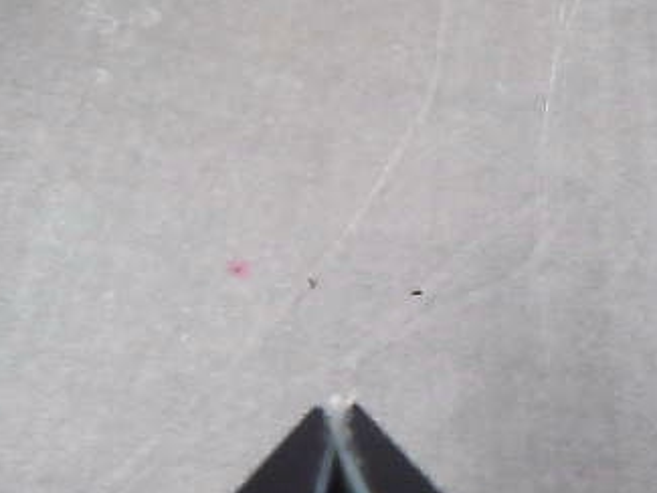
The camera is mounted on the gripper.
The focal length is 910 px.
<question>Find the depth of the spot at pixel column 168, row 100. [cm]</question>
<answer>49.3 centimeters.</answer>
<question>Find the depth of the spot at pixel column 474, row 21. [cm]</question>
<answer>55.6 centimeters.</answer>
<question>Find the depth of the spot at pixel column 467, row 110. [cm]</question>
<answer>51.7 centimeters.</answer>
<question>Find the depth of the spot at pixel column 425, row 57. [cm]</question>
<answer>53.5 centimeters.</answer>
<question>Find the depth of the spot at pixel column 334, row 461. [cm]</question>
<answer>10.8 centimeters.</answer>
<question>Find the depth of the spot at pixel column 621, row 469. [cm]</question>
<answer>41.2 centimeters.</answer>
